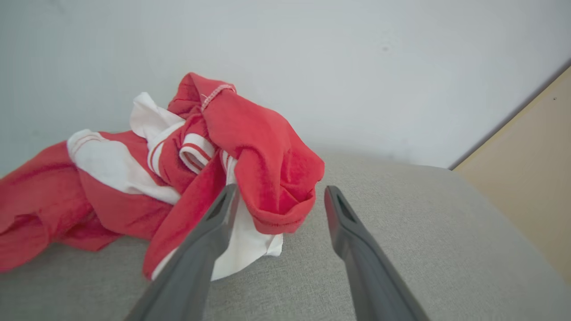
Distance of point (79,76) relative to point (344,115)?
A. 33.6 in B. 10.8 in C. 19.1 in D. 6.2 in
C
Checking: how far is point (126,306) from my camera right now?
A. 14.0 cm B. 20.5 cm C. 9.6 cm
A
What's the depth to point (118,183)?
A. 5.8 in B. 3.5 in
A
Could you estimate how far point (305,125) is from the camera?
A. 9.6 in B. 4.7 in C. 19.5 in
C
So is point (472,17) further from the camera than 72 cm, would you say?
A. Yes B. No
B
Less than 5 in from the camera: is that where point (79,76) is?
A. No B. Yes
A
